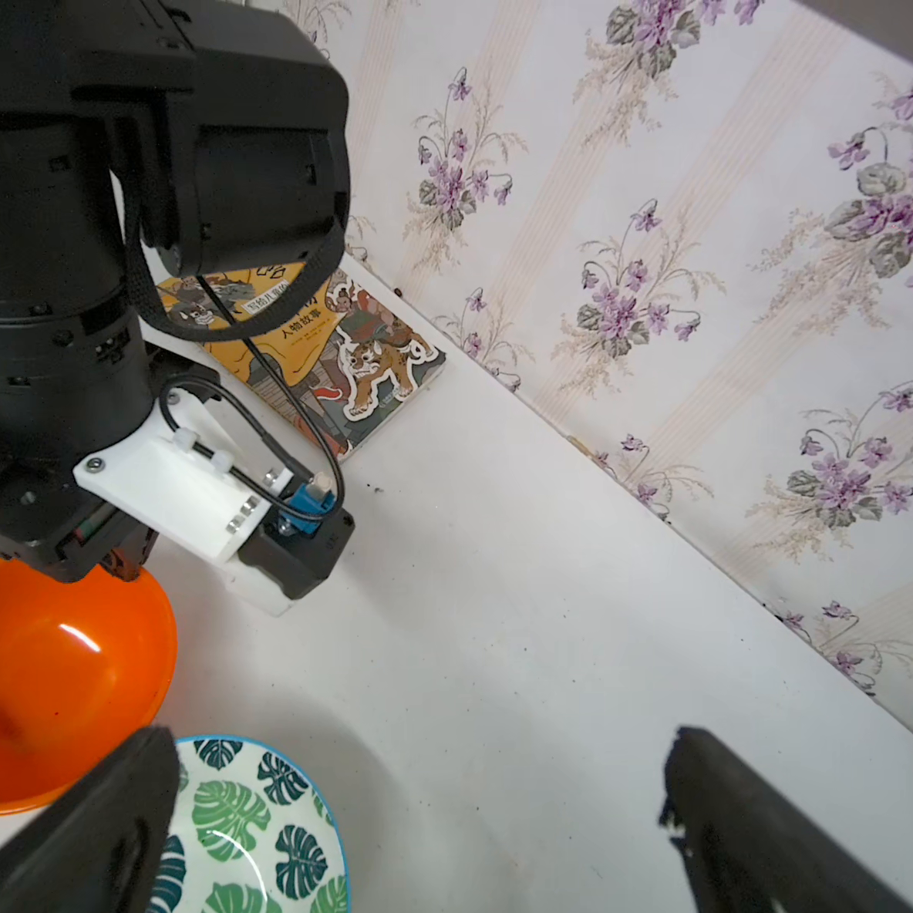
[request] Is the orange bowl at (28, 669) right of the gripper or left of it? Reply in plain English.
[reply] Looks like left.
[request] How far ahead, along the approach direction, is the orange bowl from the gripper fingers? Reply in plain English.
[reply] Still 0.123 m.
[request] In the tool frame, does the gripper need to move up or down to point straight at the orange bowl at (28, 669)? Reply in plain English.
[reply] It's down in the gripper's frame.
